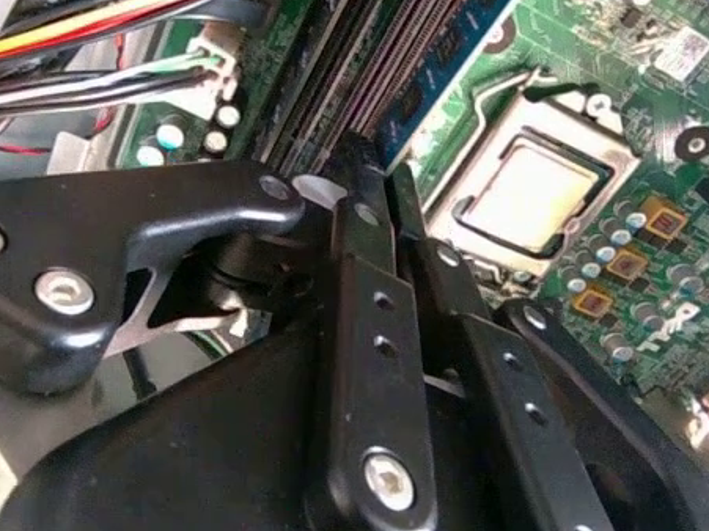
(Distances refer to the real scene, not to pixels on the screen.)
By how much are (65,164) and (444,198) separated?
122 mm

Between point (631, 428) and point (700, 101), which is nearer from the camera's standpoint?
point (631, 428)

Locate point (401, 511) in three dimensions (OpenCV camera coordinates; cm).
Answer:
(0.5, 2.5, 6.5)

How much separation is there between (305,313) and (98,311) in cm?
3.7

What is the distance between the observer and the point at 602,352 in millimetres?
245

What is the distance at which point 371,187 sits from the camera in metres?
0.14

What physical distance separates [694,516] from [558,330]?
1.67 inches

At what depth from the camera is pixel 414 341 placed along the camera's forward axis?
0.09m

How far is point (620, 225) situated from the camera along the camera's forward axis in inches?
8.09

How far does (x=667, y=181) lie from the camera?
0.20 m

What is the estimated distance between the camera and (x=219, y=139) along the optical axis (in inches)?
6.82

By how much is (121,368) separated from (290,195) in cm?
17.3

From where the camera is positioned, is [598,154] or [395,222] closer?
[395,222]

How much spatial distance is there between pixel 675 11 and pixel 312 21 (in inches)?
3.93

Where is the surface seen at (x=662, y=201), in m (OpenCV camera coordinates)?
(0.098, -0.020, 0.202)

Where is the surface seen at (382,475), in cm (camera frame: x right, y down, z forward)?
(0.3, 2.2, 6.8)

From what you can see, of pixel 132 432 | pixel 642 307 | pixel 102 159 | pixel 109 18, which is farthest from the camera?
pixel 642 307

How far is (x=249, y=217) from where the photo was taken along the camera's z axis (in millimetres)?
103

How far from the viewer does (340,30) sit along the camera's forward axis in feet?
0.53

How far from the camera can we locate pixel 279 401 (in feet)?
0.26

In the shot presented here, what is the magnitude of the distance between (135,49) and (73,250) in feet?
0.39

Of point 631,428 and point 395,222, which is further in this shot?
point 395,222

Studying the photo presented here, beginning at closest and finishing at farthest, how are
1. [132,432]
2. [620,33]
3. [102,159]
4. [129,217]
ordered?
[132,432] < [129,217] < [620,33] < [102,159]
